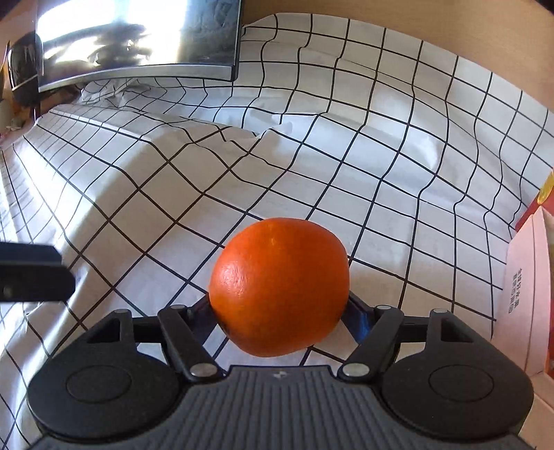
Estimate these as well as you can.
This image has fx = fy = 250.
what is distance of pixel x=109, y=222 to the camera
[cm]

About 18.9cm

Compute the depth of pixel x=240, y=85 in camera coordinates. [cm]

About 31.5cm

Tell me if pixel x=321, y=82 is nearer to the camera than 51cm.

Yes

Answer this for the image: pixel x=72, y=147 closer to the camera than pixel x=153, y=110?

Yes

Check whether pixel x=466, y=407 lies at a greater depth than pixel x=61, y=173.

No

